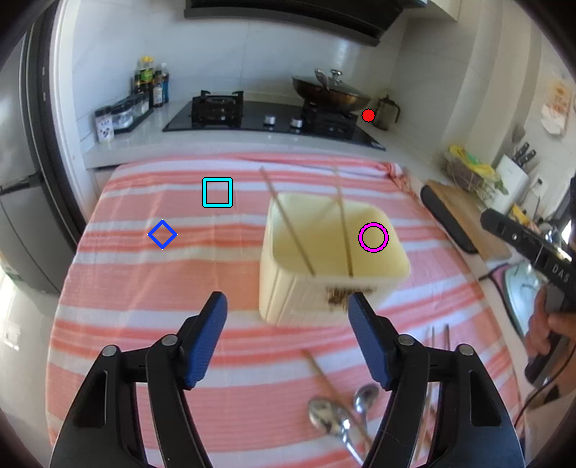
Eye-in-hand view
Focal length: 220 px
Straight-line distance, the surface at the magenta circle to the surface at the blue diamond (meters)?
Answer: 0.338
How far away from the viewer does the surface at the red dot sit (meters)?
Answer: 1.035
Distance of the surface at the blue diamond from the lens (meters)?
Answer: 0.343
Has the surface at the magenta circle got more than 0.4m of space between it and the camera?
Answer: Nope.
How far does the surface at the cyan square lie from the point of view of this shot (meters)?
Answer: 0.447
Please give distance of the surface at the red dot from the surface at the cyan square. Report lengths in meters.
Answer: 1.022
